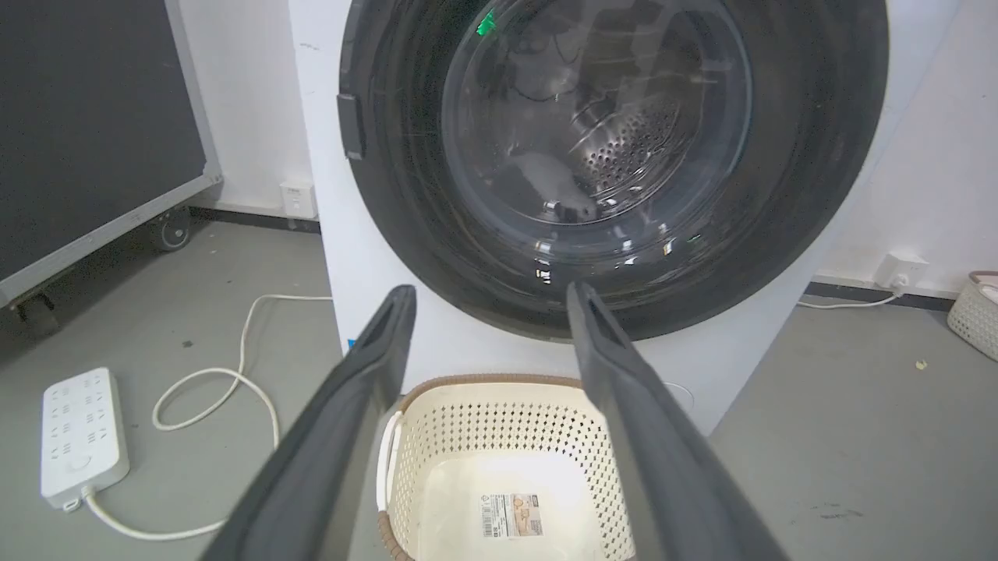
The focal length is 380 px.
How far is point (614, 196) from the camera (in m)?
0.46
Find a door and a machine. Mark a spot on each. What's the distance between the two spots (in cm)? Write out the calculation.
Door: at (607, 156), depth ≈ 44.1 cm
Machine: at (491, 291), depth ≈ 45.9 cm
Offset in the image plane ≈ 20.8 cm
Depth offset = 45.9 - 44.1 = 1.8 cm
Straight-line distance = √(offset in the image plane² + depth offset²) = √(20.8² + 1.8²) = 20.9 cm
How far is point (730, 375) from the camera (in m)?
0.54
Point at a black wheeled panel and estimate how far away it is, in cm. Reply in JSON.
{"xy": [84, 117], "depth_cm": 69.9}
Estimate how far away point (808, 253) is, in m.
0.43
